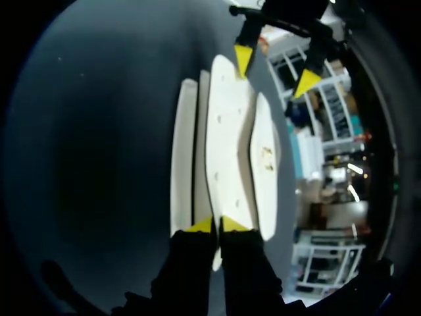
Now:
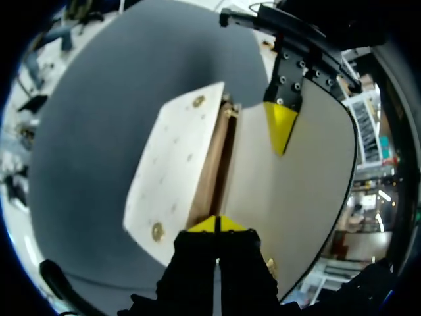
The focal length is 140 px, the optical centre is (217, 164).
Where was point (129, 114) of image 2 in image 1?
[152, 75]
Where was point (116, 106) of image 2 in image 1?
[127, 62]
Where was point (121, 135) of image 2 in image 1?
[144, 108]
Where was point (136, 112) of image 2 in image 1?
[163, 73]
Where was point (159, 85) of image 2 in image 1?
[185, 46]
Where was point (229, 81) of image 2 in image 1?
hidden
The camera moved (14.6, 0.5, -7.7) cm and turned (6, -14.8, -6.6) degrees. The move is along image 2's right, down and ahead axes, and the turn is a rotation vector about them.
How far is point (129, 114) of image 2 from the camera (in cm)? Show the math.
Match in image 1: (152, 75)
Lens distortion: too large to triangulate
Depth by eye: about 22.4 cm
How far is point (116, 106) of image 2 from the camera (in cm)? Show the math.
Match in image 1: (127, 62)
Lens distortion: too large to triangulate
Depth by eye: about 21.0 cm
